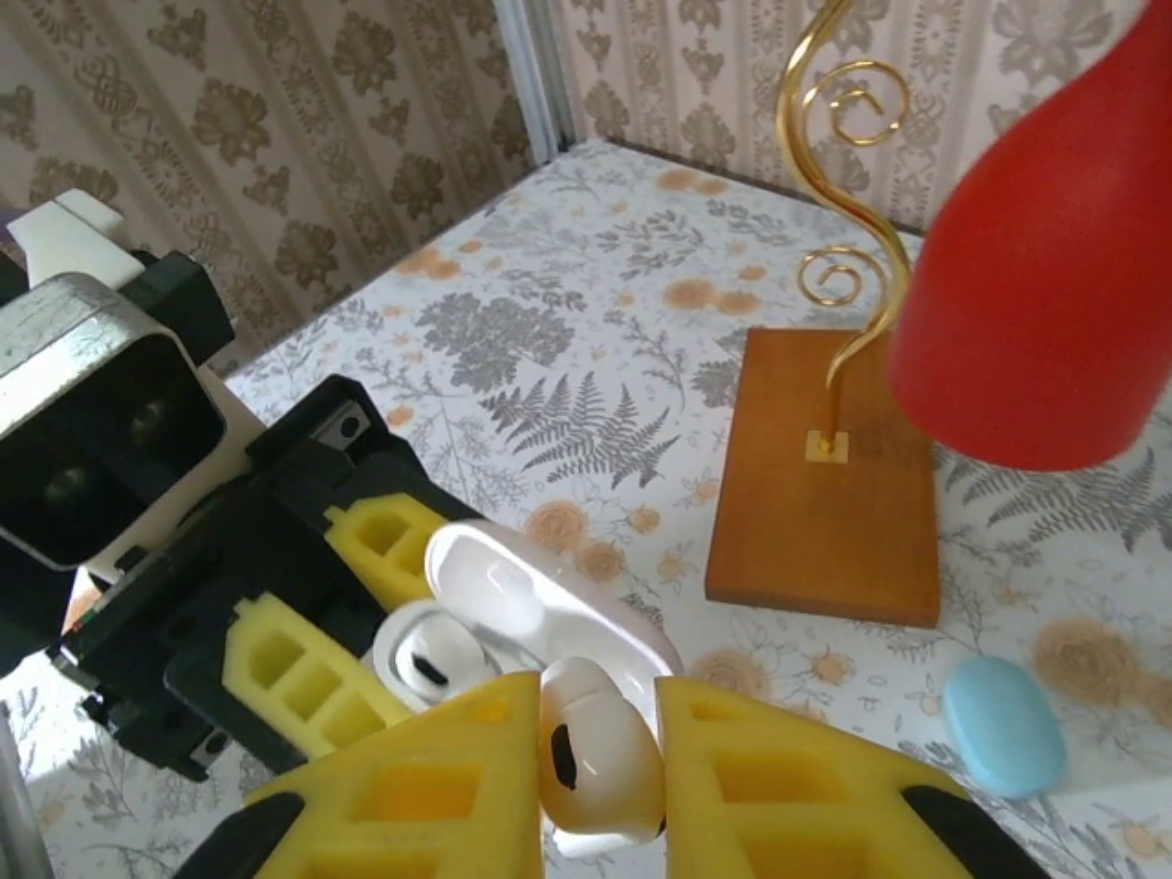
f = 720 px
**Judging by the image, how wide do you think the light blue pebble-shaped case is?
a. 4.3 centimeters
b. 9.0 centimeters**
a.

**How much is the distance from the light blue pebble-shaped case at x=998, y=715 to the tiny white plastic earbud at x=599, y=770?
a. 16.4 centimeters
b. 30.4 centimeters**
b.

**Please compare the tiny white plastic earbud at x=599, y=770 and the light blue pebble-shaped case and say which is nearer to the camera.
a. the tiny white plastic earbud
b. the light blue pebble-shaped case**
a.

